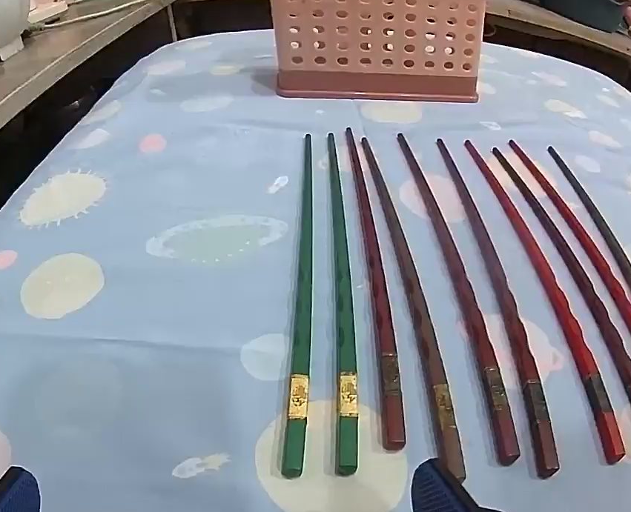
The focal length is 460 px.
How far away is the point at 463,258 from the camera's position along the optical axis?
0.229m

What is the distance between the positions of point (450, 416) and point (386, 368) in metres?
0.032

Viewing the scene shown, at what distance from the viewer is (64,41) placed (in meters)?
0.401

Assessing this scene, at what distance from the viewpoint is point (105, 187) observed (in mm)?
280

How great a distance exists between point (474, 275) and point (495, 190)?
8.3 centimetres

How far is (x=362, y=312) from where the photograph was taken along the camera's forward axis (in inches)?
7.91

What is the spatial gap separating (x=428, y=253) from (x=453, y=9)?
9.47 inches

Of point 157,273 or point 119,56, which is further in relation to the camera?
point 119,56

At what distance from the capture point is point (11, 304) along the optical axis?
0.658 ft

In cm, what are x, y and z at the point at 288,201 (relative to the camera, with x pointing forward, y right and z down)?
(26.2, -1.5, -3.1)

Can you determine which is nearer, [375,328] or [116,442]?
[116,442]

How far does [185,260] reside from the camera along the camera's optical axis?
0.224 m

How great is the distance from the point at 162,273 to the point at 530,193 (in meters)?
0.230

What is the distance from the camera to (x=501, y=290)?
0.209 metres

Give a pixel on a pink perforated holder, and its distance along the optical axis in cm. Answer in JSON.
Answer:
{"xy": [376, 29], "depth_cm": 34.3}

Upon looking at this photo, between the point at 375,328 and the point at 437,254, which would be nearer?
the point at 375,328

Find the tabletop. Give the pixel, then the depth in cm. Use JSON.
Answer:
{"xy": [109, 370], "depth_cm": 17.3}

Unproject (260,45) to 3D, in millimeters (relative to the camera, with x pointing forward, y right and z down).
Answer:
(519, -55, -261)

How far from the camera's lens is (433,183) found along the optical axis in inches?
11.02
